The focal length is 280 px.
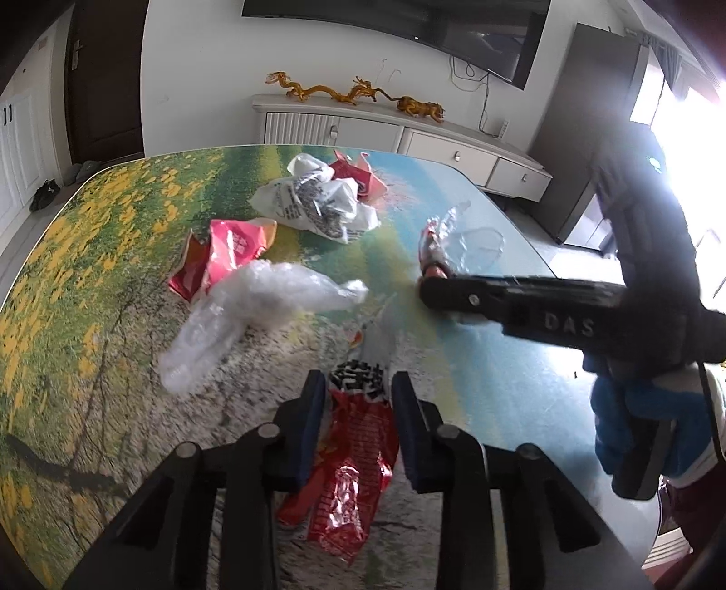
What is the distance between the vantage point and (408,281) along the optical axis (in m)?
0.193

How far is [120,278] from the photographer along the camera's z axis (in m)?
0.142

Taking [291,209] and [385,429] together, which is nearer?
[385,429]

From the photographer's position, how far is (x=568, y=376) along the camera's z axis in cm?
16.5

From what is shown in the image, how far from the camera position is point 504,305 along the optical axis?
0.325ft

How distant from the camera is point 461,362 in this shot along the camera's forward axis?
0.156m

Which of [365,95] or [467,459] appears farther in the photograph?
[365,95]

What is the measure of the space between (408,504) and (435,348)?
3.56 inches

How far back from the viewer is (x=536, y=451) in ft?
0.208

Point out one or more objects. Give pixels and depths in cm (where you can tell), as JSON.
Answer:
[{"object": "white sideboard", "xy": [386, 130], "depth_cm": 101.5}, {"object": "red snack wrapper", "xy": [353, 459], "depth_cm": 9.1}, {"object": "pink packet", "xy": [226, 250], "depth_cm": 14.3}, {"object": "white printed bag", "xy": [318, 204], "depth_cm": 17.7}, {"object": "crumpled clear bag", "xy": [254, 314]}]

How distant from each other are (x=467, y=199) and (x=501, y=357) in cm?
23.5

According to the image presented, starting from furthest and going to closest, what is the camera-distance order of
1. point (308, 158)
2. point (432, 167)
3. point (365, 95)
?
point (365, 95) > point (432, 167) > point (308, 158)

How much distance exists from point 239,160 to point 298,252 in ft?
0.623

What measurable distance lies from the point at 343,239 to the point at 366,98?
1261 millimetres

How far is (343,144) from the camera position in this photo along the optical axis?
1020mm

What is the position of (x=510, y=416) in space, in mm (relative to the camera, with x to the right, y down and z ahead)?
(89, 65, 137)

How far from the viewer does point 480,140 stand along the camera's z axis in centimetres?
117.0

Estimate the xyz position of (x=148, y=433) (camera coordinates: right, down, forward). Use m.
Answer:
(-0.098, 0.060, 0.092)
